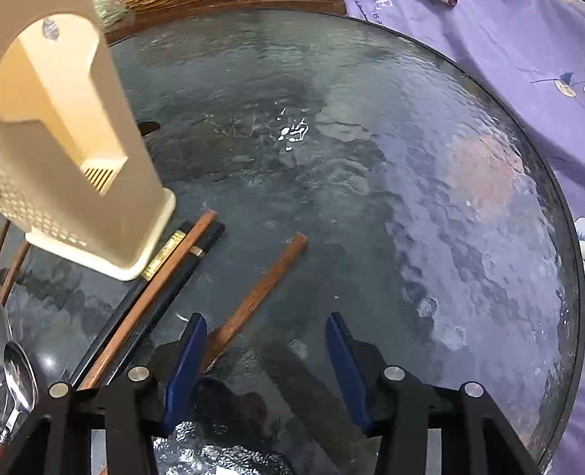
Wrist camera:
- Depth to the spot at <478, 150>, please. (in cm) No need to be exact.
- Roughly 20cm.
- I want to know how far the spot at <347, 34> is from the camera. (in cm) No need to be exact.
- Roughly 32cm.
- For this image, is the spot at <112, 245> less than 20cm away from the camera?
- Yes.
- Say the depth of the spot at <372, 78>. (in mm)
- Roughly 249mm.
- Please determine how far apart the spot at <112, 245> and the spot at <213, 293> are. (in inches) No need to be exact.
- Roughly 2in.
